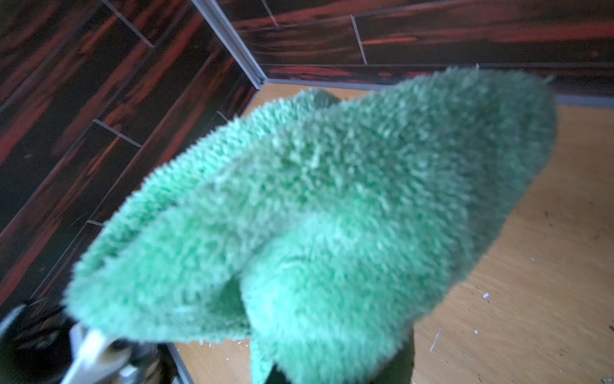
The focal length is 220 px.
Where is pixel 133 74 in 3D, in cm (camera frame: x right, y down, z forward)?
(-46.8, -28.7, 56.7)

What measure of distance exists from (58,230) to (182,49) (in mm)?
559

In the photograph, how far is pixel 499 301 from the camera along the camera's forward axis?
280 mm

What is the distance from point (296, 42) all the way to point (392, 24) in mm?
265

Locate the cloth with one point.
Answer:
(332, 216)

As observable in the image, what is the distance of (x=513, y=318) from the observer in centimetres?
26.8

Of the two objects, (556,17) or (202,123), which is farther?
(202,123)

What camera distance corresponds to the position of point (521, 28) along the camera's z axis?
12.32 inches

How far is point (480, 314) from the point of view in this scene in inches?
11.15

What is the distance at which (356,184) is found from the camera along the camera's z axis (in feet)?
0.160

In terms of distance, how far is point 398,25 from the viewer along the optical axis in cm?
39.7

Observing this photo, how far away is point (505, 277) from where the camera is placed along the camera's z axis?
11.31 inches

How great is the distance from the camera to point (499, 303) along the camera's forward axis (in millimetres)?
279

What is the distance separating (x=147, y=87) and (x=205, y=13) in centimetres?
26.7

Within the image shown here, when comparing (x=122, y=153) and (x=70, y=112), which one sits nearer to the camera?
(x=70, y=112)

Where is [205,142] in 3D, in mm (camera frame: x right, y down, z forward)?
(-29, -13, 60)

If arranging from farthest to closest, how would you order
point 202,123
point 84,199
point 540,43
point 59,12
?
point 202,123 > point 84,199 > point 59,12 > point 540,43

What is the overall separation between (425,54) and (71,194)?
879 millimetres
